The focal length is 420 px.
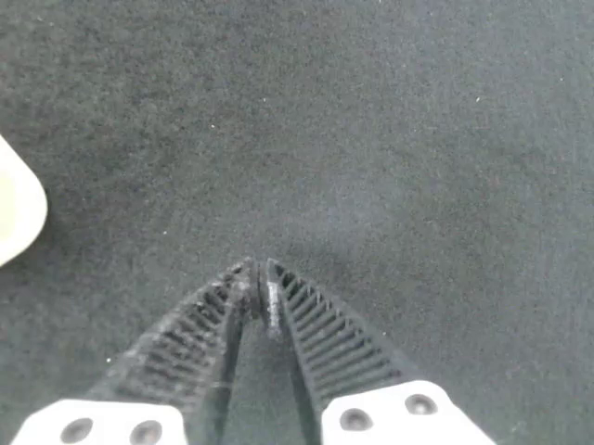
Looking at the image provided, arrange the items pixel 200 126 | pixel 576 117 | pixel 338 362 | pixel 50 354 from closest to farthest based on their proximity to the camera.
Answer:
1. pixel 338 362
2. pixel 50 354
3. pixel 200 126
4. pixel 576 117

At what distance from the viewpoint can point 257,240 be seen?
0.508 ft

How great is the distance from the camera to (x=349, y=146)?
169mm

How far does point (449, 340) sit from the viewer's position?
16.2cm

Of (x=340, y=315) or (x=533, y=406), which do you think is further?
(x=533, y=406)

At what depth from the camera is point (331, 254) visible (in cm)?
15.9

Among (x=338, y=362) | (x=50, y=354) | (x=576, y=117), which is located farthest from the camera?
(x=576, y=117)

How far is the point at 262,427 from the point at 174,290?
0.055 m

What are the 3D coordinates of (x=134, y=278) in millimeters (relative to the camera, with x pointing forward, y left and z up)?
(144, 54, -21)

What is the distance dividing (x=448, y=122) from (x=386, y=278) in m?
0.073

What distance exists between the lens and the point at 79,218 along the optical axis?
0.144 m

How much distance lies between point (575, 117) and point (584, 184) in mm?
31

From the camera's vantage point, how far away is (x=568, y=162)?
0.615ft

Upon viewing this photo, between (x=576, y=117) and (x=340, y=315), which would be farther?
(x=576, y=117)

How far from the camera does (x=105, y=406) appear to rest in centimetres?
7.2

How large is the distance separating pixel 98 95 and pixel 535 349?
0.636 feet

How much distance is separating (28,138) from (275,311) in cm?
10.6

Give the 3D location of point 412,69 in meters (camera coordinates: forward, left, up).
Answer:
(0.181, -0.052, 0.062)

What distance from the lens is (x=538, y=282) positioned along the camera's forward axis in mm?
174

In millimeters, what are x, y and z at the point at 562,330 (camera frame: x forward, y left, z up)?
(172, -111, -47)

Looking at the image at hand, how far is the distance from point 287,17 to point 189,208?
0.291 feet

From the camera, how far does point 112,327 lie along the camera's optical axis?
14.0 cm

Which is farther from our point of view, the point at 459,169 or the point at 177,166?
the point at 459,169
